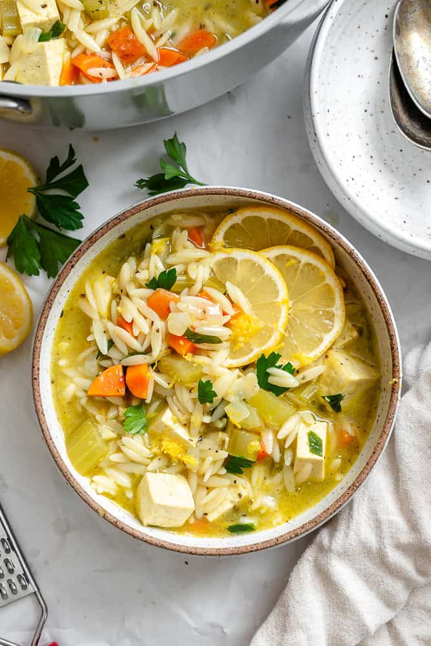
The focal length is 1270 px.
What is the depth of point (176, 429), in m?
0.622
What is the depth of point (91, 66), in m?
0.615
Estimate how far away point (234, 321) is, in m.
0.619
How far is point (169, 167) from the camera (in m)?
0.644
